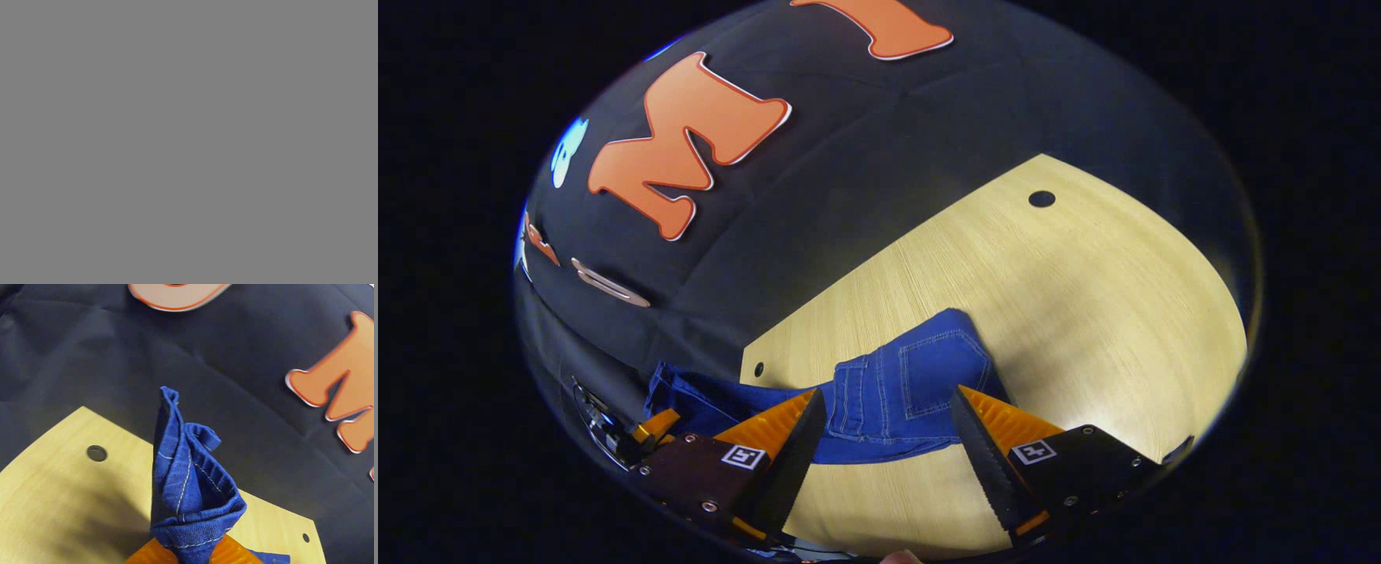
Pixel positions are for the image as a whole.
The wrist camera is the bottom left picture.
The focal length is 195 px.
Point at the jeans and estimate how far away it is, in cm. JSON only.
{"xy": [190, 488], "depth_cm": 9.8}
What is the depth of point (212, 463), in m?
0.10
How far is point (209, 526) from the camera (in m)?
0.09
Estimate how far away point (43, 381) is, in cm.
39.6
